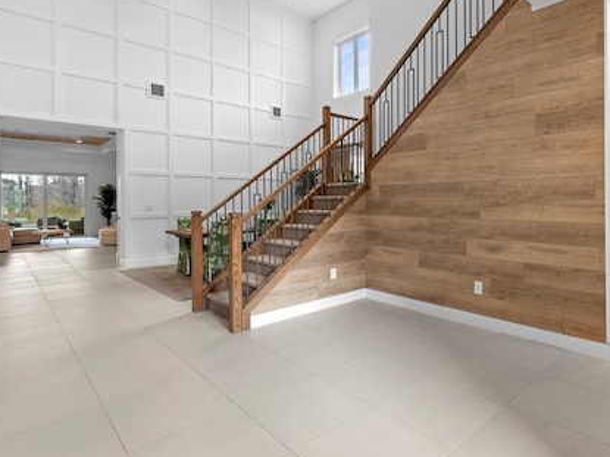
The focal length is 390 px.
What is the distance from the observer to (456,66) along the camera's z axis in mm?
3669

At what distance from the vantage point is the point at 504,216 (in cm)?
336

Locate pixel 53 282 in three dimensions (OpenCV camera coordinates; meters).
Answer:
(-3.68, 0.78, 6.71)

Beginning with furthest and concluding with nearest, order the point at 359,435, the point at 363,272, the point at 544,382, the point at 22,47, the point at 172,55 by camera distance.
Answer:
the point at 172,55
the point at 22,47
the point at 363,272
the point at 544,382
the point at 359,435

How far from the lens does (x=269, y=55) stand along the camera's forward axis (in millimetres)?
9570

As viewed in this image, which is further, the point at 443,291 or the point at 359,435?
the point at 443,291

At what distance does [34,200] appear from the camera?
48.5ft

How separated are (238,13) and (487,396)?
9.32 meters

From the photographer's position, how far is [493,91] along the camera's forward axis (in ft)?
11.0

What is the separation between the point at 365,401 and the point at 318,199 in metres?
3.22

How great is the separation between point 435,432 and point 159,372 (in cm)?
203

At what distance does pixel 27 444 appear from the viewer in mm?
2361

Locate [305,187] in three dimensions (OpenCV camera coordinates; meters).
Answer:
(0.06, -0.73, 6.87)

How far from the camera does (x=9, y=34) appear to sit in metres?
6.98

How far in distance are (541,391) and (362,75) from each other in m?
8.19

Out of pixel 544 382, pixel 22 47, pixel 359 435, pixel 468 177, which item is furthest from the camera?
pixel 22 47

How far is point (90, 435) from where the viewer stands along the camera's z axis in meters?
2.39

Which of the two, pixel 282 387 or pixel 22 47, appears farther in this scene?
pixel 22 47

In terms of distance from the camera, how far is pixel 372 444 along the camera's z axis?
206 centimetres

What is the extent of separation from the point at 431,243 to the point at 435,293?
53 centimetres

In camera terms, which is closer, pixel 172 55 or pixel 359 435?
pixel 359 435

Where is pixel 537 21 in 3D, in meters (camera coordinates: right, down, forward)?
(1.99, -1.78, 2.98)

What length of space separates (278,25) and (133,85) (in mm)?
3845
